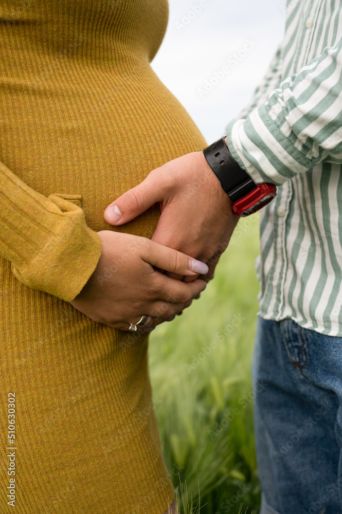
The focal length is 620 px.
Query: depth of the watch
Result: 57.0 cm or so.
Query: distance camera point (326, 263)
Result: Depth: 59.4 cm.
Query: What's the depth of point (335, 364) in this frame?
Result: 56.5 cm or so.
